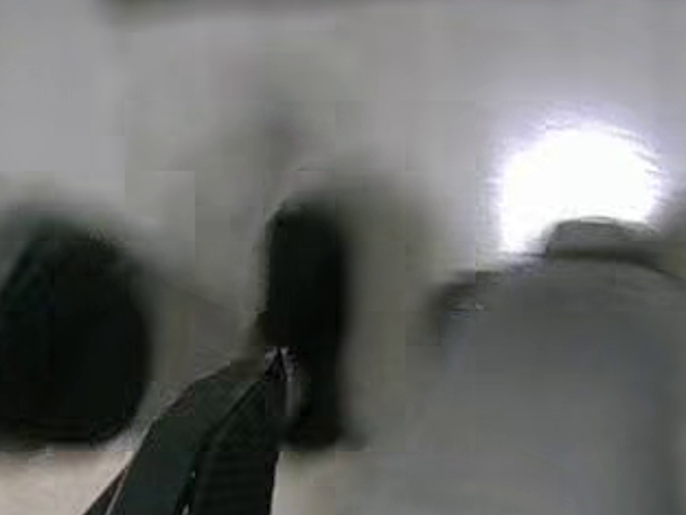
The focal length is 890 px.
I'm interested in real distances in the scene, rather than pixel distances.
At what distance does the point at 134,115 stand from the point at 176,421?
2.486 ft

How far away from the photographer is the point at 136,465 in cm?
8.7

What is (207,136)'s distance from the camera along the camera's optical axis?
78.3 cm

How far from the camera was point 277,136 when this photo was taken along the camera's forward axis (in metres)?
0.75

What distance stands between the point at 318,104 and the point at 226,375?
64.2cm

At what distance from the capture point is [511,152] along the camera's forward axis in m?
0.67

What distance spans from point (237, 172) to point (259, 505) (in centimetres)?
67.1

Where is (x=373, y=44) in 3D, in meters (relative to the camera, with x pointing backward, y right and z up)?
(-0.718, 0.025, 0.167)

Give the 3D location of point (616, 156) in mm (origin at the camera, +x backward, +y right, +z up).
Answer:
(-639, 199, 73)

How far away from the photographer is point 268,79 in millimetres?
755

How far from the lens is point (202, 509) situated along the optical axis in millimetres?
84

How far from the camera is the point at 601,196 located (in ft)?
2.11

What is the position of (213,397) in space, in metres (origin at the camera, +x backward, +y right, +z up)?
(-0.098, -0.013, -0.015)

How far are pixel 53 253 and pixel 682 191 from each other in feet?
1.43

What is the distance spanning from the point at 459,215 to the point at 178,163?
25.7cm

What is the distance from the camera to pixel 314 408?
2.246 feet

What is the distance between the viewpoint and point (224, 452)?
0.296 feet
